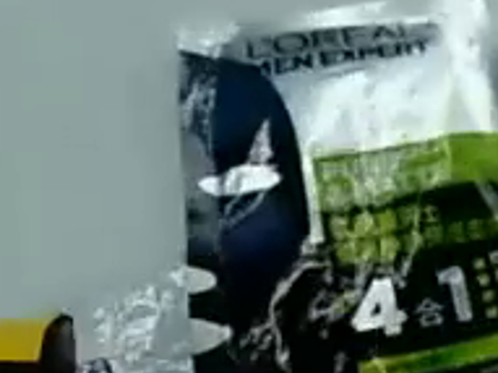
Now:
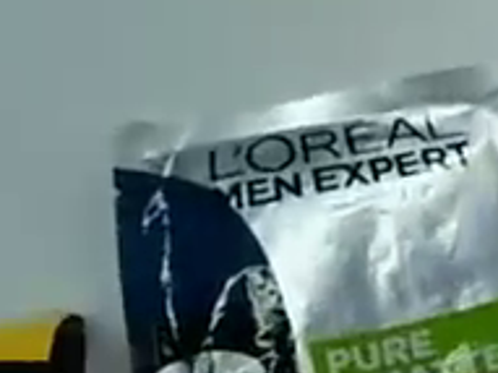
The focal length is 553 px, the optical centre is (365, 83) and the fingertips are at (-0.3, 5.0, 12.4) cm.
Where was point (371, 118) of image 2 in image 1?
[361, 25]
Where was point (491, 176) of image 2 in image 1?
[444, 63]
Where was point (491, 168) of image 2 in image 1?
[444, 58]
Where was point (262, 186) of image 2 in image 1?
[284, 62]
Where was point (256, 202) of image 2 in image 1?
[280, 71]
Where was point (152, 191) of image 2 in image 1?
[203, 68]
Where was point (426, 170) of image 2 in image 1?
[398, 56]
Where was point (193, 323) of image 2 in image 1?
[227, 152]
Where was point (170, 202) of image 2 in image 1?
[217, 75]
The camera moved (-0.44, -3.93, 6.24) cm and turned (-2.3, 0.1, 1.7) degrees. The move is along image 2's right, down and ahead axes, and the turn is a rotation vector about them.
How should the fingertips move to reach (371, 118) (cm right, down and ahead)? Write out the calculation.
In image 1: (361, 25)
Lens distortion: small
With the camera's turn undone = (361, 25) rotated by (2.3, -0.1, -1.7) degrees = (358, 3)
Parallax in y = 3 - 118 = -115 px
Pixels from centre = 3 - 83 = -80 px
Depth = (focal length * move down - pixels from centre * move ahead) / parallax = (553 * (-3.93) - (-80) * 6.24) / (-115) = (-2173.29 - (-499.2)) / (-115) = -1674.09 / (-115) = 14.6 cm
Right of the camera = (x - centre x) * depth / focal length = (371 - 365) * 14.6 / 553 = 0.2 cm
Down from the camera = (y - centre y) * depth / focal length = (118 - 83) * 14.6 / 553 = 0.9 cm
Offset = (right, down, depth) - fingertips = (0.2, 0.9, 14.6) - (-0.3, 5.0, 12.4) = (0.5, -4.1, 2.2) cm
Between the fingers? no
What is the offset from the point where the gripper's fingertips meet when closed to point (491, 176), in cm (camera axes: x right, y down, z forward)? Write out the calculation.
In image 1: (444, 63)
Lens distortion: small
With the camera's turn undone = (444, 63) rotated by (2.3, -0.1, -1.7) degrees = (442, 38)
Parallax in y = 38 - 176 = -138 px
Pixels from centre = 38 - 83 = -45 px
Depth = (focal length * move down - pixels from centre * move ahead) / parallax = (553 * (-3.93) - (-45) * 6.24) / (-138) = (-2173.29 - (-280.8)) / (-138) = -1892.49 / (-138) = 13.7 cm
Right of the camera = (x - centre x) * depth / focal length = (491 - 365) * 13.7 / 553 = 3.1 cm
Down from the camera = (y - centre y) * depth / focal length = (176 - 83) * 13.7 / 553 = 2.3 cm
Offset = (right, down, depth) - fingertips = (3.1, 2.3, 13.7) - (-0.3, 5.0, 12.4) = (3.4, -2.7, 1.3) cm
Between the fingers? no
